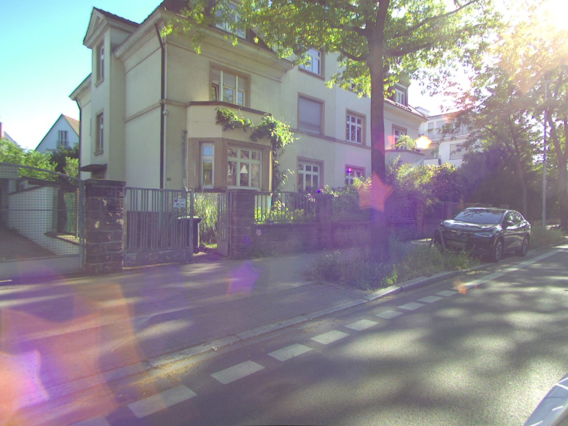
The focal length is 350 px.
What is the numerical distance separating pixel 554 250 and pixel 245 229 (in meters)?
12.1

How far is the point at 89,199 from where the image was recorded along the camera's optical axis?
687 centimetres

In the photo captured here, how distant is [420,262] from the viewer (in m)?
8.37

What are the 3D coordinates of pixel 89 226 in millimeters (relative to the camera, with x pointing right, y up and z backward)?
(-3789, -248, -6881)

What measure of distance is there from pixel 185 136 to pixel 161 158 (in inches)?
49.8

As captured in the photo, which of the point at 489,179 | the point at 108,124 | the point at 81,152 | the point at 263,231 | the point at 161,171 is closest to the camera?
the point at 263,231

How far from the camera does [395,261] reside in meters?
7.83

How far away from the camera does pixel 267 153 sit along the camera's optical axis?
14.8 m

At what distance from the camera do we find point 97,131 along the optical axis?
1728cm

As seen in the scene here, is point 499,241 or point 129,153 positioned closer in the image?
point 499,241

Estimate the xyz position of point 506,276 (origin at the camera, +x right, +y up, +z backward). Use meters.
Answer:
(5.17, -1.42, -8.20)

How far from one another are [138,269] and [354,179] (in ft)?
45.0

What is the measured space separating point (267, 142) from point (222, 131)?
2229mm

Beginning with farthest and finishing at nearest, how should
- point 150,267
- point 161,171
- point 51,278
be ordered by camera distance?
1. point 161,171
2. point 150,267
3. point 51,278

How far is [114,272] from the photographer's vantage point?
7.06m

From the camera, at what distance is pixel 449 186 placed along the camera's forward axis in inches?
920

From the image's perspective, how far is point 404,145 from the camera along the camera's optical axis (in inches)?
921

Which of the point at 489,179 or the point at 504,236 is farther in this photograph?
the point at 489,179

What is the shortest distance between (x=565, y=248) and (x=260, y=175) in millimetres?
12730

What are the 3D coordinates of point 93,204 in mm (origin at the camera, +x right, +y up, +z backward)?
(-3719, 160, -6862)

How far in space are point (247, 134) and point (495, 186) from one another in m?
20.7

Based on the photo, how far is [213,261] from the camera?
8.55 meters

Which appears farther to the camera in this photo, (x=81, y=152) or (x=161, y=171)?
(x=81, y=152)
